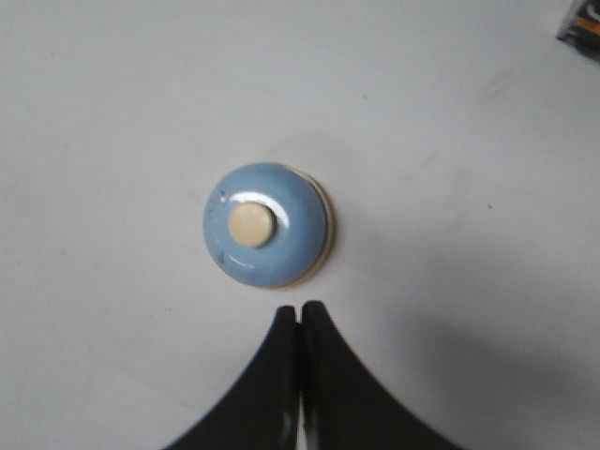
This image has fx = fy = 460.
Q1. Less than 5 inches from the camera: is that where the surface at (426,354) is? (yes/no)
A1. no

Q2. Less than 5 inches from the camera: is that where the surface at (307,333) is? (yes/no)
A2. yes

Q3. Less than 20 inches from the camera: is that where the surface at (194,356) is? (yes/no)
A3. yes

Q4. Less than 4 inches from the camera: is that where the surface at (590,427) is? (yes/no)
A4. no

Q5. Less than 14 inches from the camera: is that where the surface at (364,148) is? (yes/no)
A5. yes

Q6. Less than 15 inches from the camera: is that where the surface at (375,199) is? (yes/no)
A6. yes

